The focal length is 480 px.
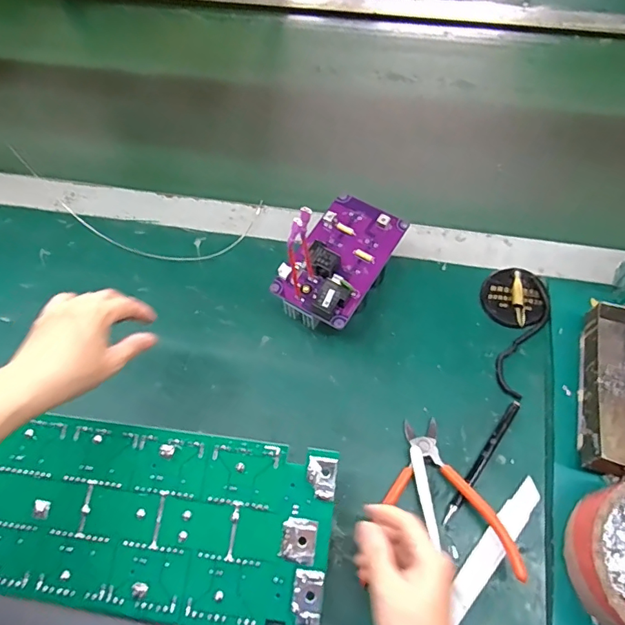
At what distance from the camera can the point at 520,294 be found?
51.0cm

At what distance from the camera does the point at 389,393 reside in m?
0.486

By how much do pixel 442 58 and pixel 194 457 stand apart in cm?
65.8

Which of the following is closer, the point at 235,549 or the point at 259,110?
the point at 235,549

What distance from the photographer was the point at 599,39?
731 mm

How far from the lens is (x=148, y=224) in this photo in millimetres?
592

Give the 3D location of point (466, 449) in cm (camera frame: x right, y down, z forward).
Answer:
(14.6, 12.9, 45.6)

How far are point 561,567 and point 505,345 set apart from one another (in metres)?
0.205

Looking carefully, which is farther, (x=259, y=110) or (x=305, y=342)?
(x=259, y=110)

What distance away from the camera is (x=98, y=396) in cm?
49.9

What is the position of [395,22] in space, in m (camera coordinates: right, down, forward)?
(0.134, -0.469, 0.781)

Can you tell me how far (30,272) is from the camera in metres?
0.560

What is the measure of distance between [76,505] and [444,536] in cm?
31.3

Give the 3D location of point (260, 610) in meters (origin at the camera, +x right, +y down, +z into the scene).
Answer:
(-0.039, 0.224, 0.363)

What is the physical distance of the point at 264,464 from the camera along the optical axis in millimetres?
390

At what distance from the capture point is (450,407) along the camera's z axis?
1.557 feet

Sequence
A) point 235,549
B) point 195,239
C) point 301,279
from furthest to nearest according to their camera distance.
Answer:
point 195,239
point 301,279
point 235,549

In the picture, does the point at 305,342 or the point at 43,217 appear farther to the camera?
the point at 43,217

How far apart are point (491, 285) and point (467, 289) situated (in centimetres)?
2.6

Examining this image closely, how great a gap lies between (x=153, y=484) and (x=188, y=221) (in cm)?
32.0

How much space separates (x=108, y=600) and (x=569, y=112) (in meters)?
0.764

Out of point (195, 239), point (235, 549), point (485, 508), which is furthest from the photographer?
point (195, 239)

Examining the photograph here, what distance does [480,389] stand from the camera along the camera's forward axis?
0.484 meters
